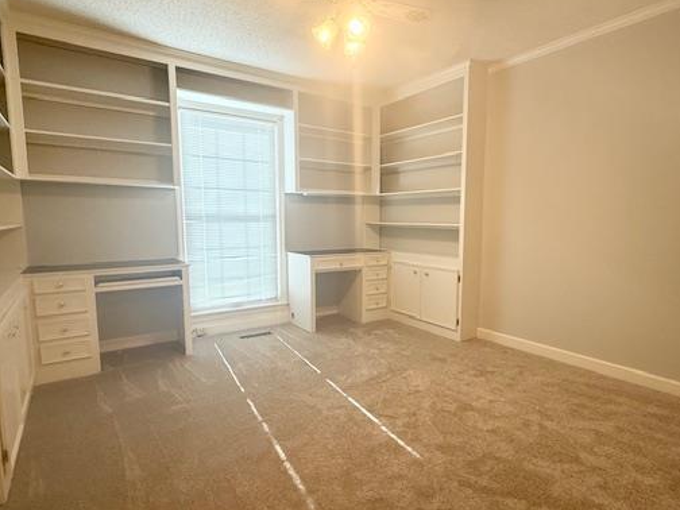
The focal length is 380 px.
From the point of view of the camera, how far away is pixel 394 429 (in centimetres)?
211

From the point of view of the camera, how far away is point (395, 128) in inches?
179

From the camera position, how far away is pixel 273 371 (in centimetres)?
301

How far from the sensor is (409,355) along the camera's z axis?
3.26 metres

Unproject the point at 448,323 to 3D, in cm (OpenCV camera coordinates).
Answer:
(110, 68, 369)

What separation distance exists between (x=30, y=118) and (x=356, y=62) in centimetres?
275

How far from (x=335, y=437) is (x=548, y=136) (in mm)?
2833

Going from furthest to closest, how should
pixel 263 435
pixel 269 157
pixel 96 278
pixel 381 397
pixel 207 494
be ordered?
pixel 269 157 → pixel 96 278 → pixel 381 397 → pixel 263 435 → pixel 207 494

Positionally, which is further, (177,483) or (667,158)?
(667,158)

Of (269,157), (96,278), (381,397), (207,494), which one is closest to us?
(207,494)

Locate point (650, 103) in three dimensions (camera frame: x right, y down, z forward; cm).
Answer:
(212, -103, 245)

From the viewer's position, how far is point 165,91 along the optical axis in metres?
3.64

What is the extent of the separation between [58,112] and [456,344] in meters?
3.96

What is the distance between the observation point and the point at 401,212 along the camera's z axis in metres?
4.60

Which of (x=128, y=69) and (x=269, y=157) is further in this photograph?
(x=269, y=157)

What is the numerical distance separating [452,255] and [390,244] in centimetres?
100

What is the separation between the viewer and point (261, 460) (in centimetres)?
190

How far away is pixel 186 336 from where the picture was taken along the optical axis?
3.39 m

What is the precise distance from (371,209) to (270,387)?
9.35ft

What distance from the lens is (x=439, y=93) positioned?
4.00 meters

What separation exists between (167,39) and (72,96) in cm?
92

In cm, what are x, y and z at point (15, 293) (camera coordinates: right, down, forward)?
(-197, 24, 246)

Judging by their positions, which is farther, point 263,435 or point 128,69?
point 128,69
